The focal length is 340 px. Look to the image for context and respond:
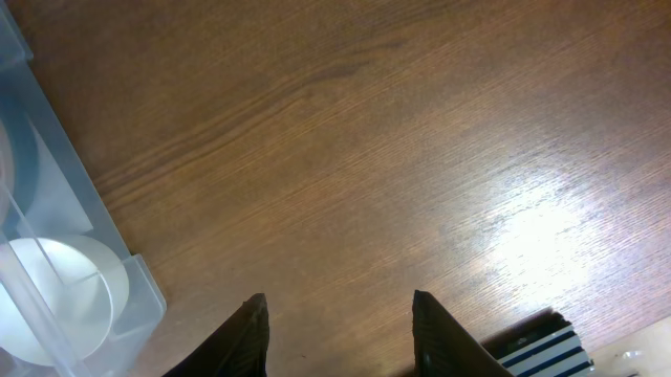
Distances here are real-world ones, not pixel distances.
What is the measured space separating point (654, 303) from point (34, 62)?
0.658 metres

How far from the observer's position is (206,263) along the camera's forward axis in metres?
0.343

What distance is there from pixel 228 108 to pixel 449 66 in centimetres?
20.9

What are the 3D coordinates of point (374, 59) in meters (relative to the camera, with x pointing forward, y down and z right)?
(0.312, -0.118, 0.039)

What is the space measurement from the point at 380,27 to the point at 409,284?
0.250m

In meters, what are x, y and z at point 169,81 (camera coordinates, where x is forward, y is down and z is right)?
(0.315, -0.099, -0.152)

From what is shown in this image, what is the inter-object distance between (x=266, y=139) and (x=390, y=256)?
0.167 meters

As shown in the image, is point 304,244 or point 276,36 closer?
point 276,36

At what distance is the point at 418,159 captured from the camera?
327 millimetres

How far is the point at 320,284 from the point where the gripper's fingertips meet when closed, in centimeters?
26.1

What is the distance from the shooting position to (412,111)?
0.320 meters

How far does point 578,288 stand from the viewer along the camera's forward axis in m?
0.350

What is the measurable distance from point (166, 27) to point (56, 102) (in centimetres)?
12.8

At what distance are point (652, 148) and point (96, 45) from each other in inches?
21.05

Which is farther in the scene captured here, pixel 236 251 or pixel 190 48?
pixel 236 251

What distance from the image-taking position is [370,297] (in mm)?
350

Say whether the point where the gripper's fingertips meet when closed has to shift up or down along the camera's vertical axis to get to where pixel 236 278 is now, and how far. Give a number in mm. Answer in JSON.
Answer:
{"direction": "down", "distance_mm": 58}

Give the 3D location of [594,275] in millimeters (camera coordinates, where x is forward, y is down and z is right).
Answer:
(348, 92, 271)

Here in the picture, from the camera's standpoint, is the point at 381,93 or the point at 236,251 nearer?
the point at 381,93

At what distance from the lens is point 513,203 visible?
335 mm

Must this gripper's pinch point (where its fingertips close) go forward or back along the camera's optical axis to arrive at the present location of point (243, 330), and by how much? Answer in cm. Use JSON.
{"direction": "back", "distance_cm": 2.3}

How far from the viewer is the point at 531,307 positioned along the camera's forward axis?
35.3cm

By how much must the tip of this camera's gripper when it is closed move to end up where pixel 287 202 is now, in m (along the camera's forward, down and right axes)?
(0.239, -0.020, -0.043)

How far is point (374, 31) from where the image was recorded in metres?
0.309

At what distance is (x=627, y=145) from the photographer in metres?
0.326
